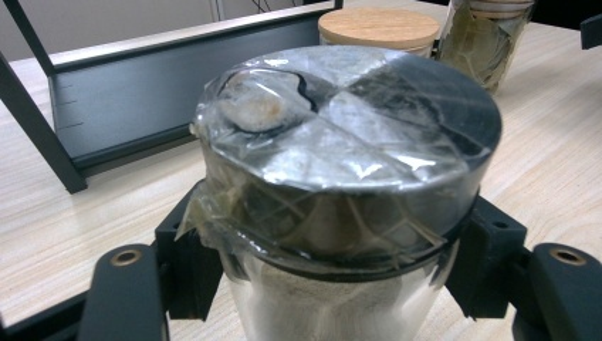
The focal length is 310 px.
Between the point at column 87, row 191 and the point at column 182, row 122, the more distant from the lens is the point at column 182, row 122.
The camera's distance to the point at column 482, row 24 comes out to twenty-four centimetres.
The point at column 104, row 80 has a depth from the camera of thirty centimetres.
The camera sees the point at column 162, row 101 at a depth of twenty-six centimetres.
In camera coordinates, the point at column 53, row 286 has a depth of fourteen centimetres.
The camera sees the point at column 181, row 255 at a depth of seven centimetres.
